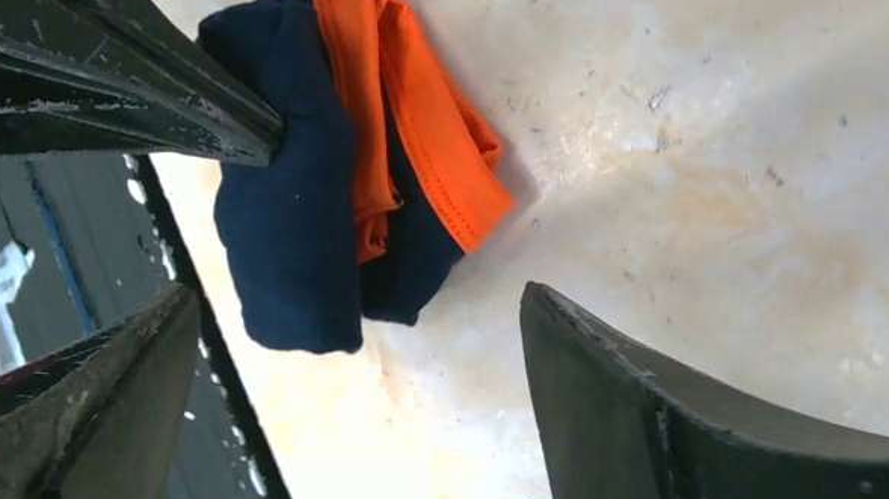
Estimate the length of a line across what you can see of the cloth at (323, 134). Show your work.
Real size: about 9.9 cm
Opposite edges: (258, 1), (415, 320)
Apparent size = sqrt((415 - 258)^2 + (320 - 1)^2) = 356 px
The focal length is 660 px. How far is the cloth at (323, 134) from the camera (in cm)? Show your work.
Depth = focal length * real size / apparent size = 660 * 9.9 / 356 = 18.4 cm
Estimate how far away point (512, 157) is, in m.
0.188
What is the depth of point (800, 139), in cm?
15.2
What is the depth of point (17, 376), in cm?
9.2
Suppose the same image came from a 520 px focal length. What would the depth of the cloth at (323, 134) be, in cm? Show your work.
Depth = focal length * real size / apparent size = 520 * 9.9 / 356 = 14.5 cm
